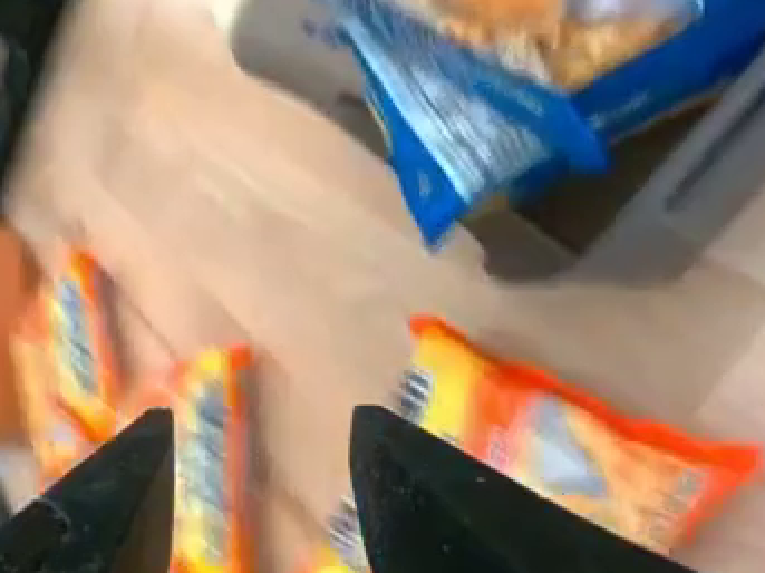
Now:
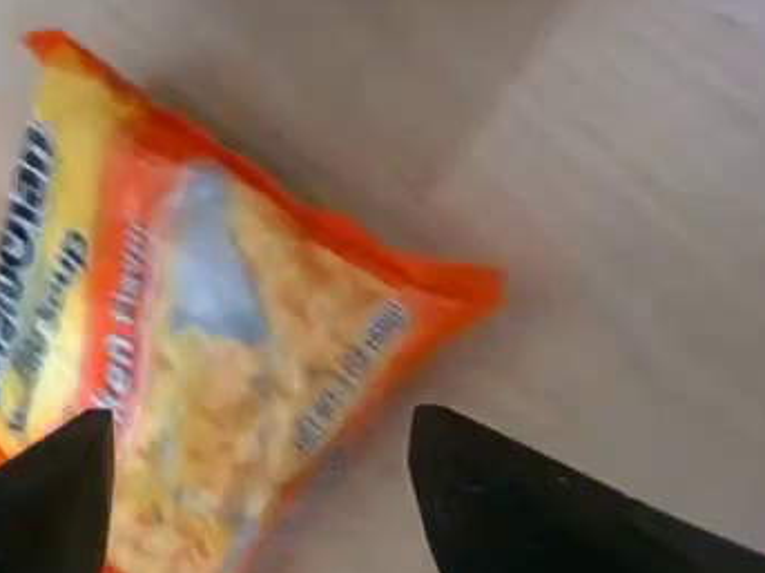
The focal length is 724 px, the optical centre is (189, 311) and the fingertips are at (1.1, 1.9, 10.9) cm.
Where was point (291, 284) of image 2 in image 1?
[617, 461]
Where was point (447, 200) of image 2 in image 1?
[708, 418]
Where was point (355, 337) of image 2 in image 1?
[670, 491]
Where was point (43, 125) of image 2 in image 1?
[421, 369]
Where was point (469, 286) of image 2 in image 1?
[742, 460]
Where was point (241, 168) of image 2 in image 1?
[570, 396]
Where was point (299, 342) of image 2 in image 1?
[630, 494]
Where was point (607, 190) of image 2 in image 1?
out of view
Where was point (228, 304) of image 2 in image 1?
[574, 473]
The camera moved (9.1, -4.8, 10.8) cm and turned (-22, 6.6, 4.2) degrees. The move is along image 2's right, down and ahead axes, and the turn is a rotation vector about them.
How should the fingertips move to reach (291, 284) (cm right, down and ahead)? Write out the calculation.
In image 1: (617, 461)
Lens distortion: small
Corrected for the turn = (617, 461) rotated by (22, -6.6, -4.2) degrees = (511, 152)
Parallax in x = 511 − 291 = 220 px
Pixels from centre = 511 − 189 = 322 px
Depth = (focal length × move right − pixels from centre × move ahead) ÷ parallax = (724 × 9.1 − 322 × 10.8) ÷ 220 = (6588.4 − 3477.6) ÷ 220 = 3110.8 ÷ 220 = 14.1 cm
Right of the camera = (x − centre x) × depth ÷ focal length = (291 − 189) × 14.1 ÷ 724 = 2.0 cm
Down from the camera = (y − centre y) × depth ÷ focal length = (284 − 311) × 14.1 ÷ 724 = -0.5 cm
From the fingertips = (right, down, depth) − fingertips = (2.0, -0.5, 14.1) − (1.1, 1.9, 10.9) = (0.9, -2.4, 3.2) cm
Between the fingers? no
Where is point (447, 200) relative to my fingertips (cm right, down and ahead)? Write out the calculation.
In image 1: (708, 418)
Lens distortion: small
Corrected for the turn = (708, 418) rotated by (22, -6.6, -4.2) degrees = (598, 104)
Parallax in x = 598 − 447 = 151 px
Pixels from centre = 598 − 189 = 409 px
Depth = (focal length × move right − pixels from centre × move ahead) ÷ parallax = (724 × 9.1 − 409 × 10.8) ÷ 151 = (6588.4 − 4417.2) ÷ 151 = 2171.2 ÷ 151 = 14.4 cm
Right of the camera = (x − centre x) × depth ÷ focal length = (447 − 189) × 14.4 ÷ 724 = 5.1 cm
Down from the camera = (y − centre y) × depth ÷ focal length = (200 − 311) × 14.4 ÷ 724 = -2.2 cm
From the fingertips = (right, down, depth) − fingertips = (5.1, -2.2, 14.4) − (1.1, 1.9, 10.9) = (4.0, -4.1, 3.5) cm
Between the fingers? no
